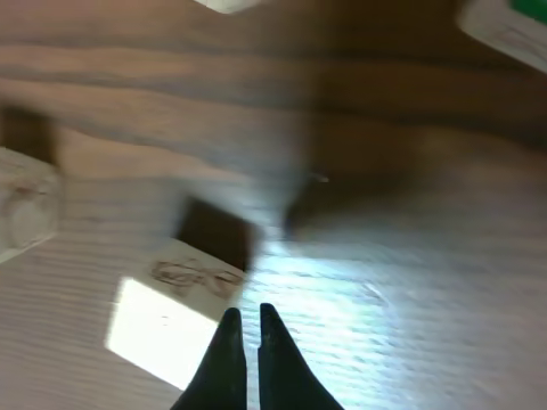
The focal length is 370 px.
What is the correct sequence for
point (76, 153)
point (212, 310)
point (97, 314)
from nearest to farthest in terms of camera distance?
point (212, 310) → point (76, 153) → point (97, 314)

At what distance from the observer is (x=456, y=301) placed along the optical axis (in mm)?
112

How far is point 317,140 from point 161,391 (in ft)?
0.398

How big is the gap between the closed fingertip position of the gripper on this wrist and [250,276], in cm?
3.2

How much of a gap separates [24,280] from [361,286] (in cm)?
13.9

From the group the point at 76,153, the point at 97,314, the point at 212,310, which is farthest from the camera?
the point at 97,314

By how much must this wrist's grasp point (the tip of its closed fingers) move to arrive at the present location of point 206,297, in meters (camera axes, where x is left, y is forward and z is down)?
(0.010, 0.010, -0.008)

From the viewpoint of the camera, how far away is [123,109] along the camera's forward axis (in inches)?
4.57

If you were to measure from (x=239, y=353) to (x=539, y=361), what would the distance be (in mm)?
93

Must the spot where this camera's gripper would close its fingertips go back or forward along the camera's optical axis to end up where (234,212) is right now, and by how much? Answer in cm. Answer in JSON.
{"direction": "forward", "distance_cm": 2.4}

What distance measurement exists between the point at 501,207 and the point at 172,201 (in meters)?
0.096

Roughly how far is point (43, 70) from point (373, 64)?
106mm

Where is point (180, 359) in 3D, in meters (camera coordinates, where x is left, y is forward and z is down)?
(0.026, 0.103, 0.044)

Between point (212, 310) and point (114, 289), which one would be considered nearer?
point (212, 310)

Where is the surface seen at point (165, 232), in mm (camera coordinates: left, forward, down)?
(38, 127, 10)

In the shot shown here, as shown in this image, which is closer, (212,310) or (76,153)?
(212,310)

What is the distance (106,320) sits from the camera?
0.146m

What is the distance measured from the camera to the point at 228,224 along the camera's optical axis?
121 millimetres

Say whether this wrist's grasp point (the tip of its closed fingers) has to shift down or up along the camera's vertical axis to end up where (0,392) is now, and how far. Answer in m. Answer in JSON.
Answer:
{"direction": "down", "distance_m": 0.063}

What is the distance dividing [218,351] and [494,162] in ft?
0.271

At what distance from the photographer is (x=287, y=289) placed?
12.3 cm

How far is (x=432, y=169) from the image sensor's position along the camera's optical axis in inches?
4.05

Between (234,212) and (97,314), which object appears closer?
(234,212)

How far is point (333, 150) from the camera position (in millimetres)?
107

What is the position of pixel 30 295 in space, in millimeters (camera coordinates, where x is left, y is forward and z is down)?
(106, 151, 40)

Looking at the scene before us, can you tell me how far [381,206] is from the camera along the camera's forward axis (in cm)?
10.9

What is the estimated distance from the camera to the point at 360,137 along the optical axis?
0.104 metres
